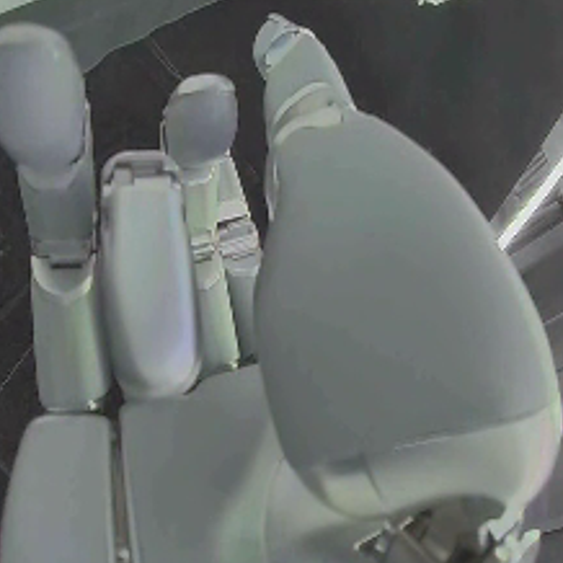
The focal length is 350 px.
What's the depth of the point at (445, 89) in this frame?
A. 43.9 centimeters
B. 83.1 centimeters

B

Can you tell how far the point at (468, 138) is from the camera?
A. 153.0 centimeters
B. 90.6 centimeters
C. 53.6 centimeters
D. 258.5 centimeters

B

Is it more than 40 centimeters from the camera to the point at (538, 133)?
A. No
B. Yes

B

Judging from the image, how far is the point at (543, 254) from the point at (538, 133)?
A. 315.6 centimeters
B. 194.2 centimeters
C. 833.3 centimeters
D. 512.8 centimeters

B

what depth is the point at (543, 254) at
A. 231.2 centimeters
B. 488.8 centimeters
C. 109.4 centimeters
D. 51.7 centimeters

A

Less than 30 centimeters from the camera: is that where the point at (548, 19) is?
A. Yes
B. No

B

